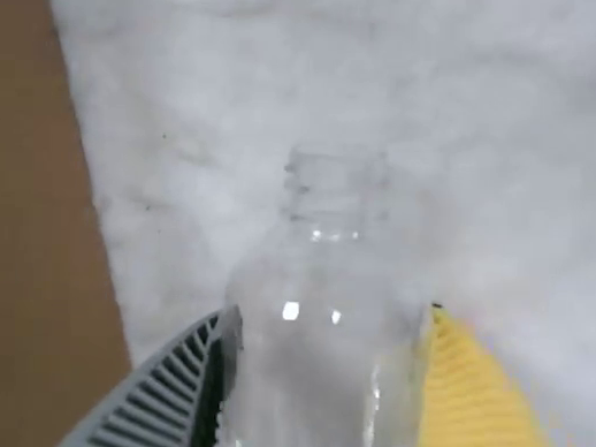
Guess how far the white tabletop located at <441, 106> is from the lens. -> About 11.8 cm from the camera.
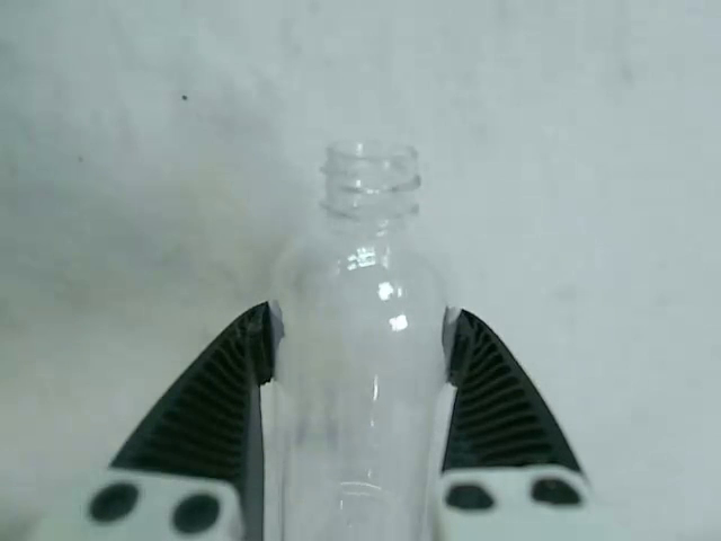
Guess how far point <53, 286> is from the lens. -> About 15.7 cm from the camera.
